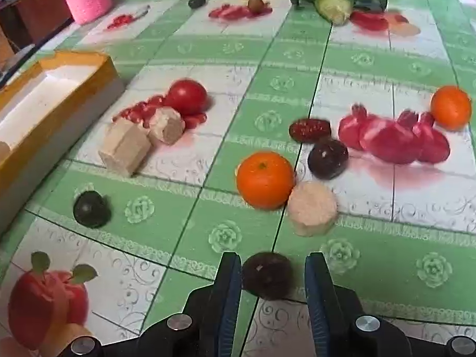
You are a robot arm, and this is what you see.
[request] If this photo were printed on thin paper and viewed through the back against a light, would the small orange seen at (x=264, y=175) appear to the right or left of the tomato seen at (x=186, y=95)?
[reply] left
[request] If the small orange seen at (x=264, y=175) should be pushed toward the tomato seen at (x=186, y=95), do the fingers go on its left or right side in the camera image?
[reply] right
